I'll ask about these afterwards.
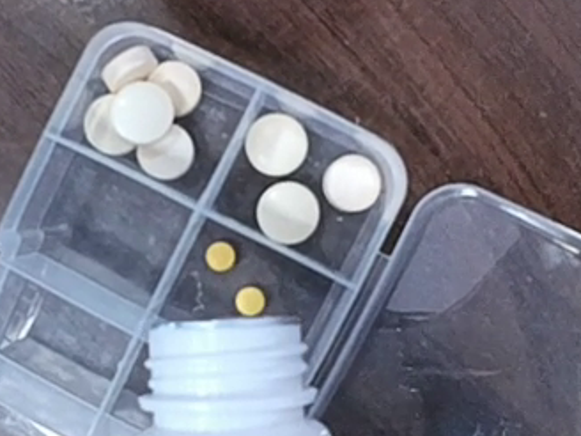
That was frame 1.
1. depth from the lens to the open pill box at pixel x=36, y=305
roughly 11.7 cm
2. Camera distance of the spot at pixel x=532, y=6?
roughly 12.7 cm
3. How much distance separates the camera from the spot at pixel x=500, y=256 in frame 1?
roughly 12.7 cm
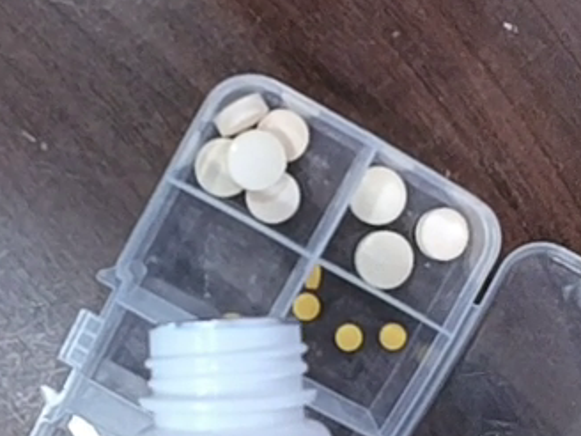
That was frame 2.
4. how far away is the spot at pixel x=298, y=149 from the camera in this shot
roughly 12.4 cm
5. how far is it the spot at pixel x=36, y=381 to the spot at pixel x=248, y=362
roughly 7.4 cm
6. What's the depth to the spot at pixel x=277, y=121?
roughly 12.3 cm
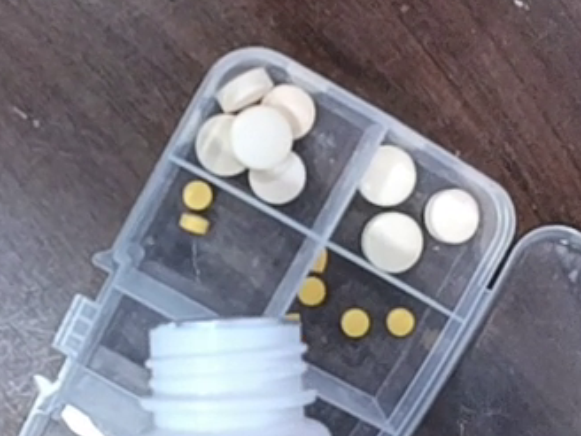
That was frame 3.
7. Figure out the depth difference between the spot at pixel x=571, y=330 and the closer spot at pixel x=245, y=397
roughly 5.5 cm
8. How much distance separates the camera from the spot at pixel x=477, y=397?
roughly 13.0 cm
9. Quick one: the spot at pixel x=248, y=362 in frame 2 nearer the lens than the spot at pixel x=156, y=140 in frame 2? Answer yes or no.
yes
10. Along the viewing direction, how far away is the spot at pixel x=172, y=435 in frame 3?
roughly 7.6 cm
